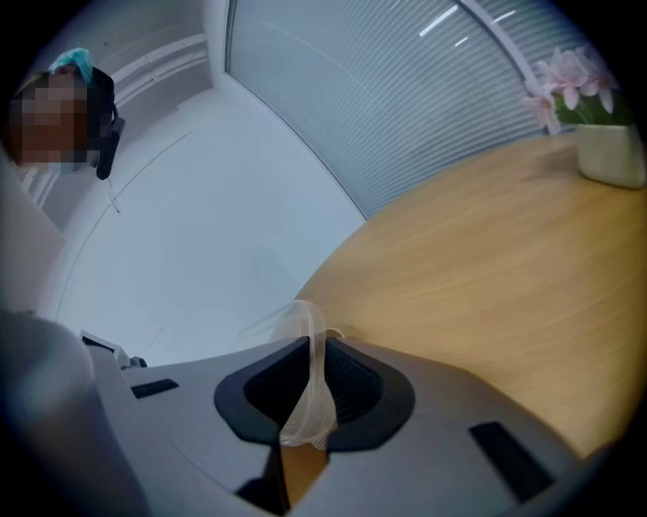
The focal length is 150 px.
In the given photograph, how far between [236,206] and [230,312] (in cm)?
70.8

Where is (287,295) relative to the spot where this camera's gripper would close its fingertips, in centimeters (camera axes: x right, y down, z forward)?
(-24.6, 20.2, 93.8)

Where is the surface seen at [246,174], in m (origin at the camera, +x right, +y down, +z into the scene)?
(-0.529, -0.583, 0.901)

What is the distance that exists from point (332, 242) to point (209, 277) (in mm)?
871

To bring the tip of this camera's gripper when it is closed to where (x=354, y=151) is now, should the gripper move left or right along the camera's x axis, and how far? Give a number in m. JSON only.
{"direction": "right", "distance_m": 0.172}

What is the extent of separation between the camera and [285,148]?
971mm

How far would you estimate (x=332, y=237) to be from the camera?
1.107 metres

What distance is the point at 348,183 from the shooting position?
2.991ft

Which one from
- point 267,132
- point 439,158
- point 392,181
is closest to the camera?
point 439,158

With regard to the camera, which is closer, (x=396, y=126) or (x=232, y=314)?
(x=396, y=126)

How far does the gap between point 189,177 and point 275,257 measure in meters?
0.838

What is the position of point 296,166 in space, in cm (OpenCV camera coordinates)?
(-19.5, -68.0, 100.4)

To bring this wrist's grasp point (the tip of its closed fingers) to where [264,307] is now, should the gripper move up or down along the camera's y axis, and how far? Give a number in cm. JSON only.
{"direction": "down", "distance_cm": 27.9}

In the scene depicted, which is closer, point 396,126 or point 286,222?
point 396,126

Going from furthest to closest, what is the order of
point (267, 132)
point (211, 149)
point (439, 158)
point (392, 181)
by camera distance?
1. point (267, 132)
2. point (211, 149)
3. point (392, 181)
4. point (439, 158)

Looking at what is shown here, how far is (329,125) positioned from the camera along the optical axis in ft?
2.227

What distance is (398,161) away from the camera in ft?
1.907

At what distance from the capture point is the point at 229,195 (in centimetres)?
87.5

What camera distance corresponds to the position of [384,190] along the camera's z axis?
75.6 centimetres

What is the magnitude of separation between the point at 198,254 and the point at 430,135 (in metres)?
1.341

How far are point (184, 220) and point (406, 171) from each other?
1.304 m

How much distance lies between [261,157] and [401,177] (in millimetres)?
930

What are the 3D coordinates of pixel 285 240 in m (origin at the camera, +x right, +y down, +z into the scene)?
(-0.257, -0.125, 1.014)

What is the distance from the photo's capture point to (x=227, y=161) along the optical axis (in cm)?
85.1

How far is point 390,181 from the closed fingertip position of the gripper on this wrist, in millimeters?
812

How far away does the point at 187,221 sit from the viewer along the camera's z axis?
78.3 cm

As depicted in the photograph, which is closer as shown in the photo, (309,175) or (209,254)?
(209,254)
